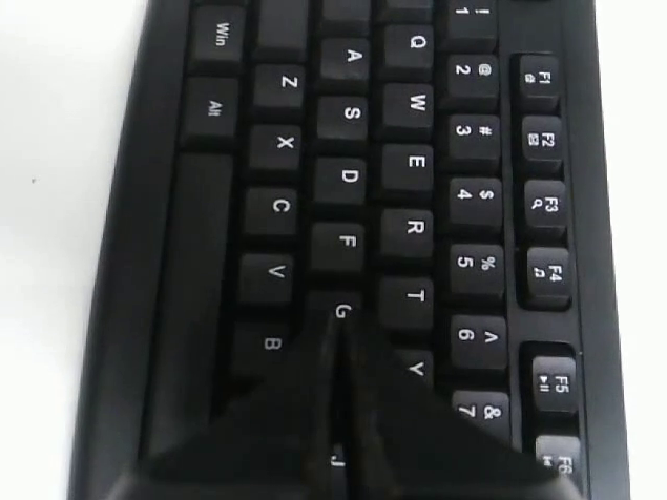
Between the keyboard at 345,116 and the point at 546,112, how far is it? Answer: That's roughly 6 cm.
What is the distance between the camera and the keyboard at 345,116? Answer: I'd estimate 15 cm.
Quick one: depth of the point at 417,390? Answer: 8 cm from the camera.
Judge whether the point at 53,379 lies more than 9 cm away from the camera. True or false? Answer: True.
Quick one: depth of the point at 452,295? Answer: Its depth is about 14 cm.
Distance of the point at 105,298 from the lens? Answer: 15 cm or so.
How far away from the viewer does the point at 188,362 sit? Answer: Somewhere near 14 cm.
